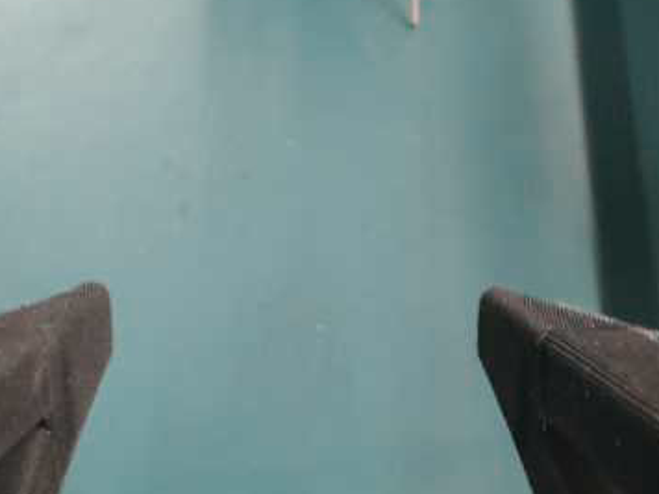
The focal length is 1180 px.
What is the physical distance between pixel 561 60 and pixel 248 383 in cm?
12.4

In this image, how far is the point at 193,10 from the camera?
31.4 cm

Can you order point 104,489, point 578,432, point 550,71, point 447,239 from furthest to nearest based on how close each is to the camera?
point 550,71
point 447,239
point 104,489
point 578,432

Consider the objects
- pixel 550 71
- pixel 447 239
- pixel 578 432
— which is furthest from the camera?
pixel 550 71

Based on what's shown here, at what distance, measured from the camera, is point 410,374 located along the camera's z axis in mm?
268

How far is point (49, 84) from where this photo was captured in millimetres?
299

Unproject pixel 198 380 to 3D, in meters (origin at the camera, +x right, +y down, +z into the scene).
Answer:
(-0.029, 0.030, 0.263)

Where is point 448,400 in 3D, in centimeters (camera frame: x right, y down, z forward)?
(2.7, 3.4, 26.6)

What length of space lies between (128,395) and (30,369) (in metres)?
0.135

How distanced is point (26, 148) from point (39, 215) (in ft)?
0.064

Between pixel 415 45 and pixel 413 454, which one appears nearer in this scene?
pixel 413 454

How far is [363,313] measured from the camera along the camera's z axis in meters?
0.274

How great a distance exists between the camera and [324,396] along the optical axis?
0.865ft

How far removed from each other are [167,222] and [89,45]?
5.8 centimetres

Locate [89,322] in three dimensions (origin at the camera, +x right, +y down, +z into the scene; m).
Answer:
(-0.032, 0.010, 0.156)

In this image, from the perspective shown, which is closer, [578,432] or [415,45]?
[578,432]

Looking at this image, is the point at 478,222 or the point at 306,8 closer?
the point at 478,222

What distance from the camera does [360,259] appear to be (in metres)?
0.281

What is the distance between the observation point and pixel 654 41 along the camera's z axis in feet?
1.050

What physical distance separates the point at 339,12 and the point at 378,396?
0.362 feet

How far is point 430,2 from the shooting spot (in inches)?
12.66

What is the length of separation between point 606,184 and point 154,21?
0.124 meters

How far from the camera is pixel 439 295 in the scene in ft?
0.913
